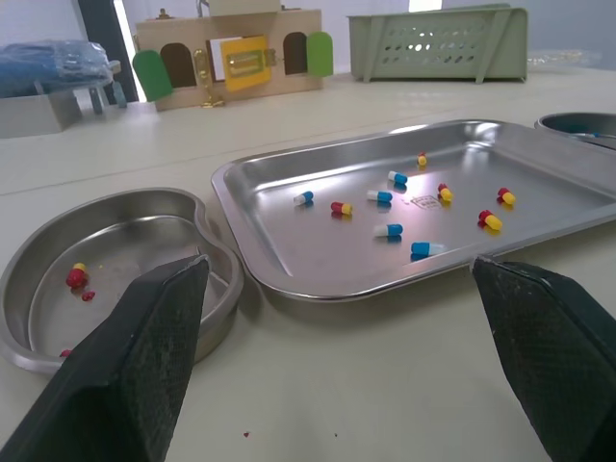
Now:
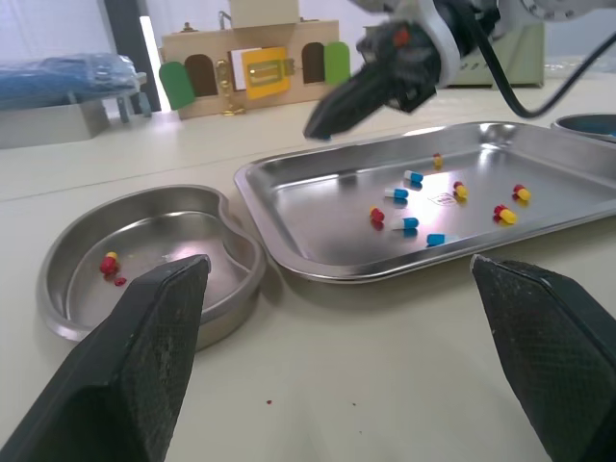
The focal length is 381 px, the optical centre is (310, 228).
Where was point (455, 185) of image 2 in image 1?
[440, 187]
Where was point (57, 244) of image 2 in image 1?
[18, 257]
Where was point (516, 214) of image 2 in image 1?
[501, 220]
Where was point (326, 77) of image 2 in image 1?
[309, 68]
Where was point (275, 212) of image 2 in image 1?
[254, 218]
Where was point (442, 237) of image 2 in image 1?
[427, 245]
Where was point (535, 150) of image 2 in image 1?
[520, 150]
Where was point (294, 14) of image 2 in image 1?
[275, 3]
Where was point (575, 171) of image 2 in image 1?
[559, 173]
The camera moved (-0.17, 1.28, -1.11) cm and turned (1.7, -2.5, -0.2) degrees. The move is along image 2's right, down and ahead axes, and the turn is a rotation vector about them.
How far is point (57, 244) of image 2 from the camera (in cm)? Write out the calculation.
In image 1: (18, 257)
Lens distortion: small
With the camera's turn undone = (18, 257) rotated by (-1.7, 2.5, 0.2) degrees = (43, 266)
Shift in y = 266 − 244 = 22 px
Pixels from centre = 266 − 228 = 38 px
Depth = (focal length × move down − pixels from centre × move ahead) / shift = (381 × 1.28 − 38 × (-1.11)) / 22 = (487.68 − (-42.18)) / 22 = 529.86 / 22 = 24.1 cm
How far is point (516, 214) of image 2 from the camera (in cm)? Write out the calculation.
In image 1: (501, 220)
Lens distortion: small
With the camera's turn undone = (501, 220) rotated by (-1.7, 2.5, 0.2) degrees = (522, 232)
Shift in y = 232 − 214 = 18 px
Pixels from centre = 232 − 228 = 4 px
Depth = (focal length × move down − pixels from centre × move ahead) / shift = (381 × 1.28 − 4 × (-1.11)) / 18 = (487.68 − (-4.44)) / 18 = 492.12 / 18 = 27.3 cm
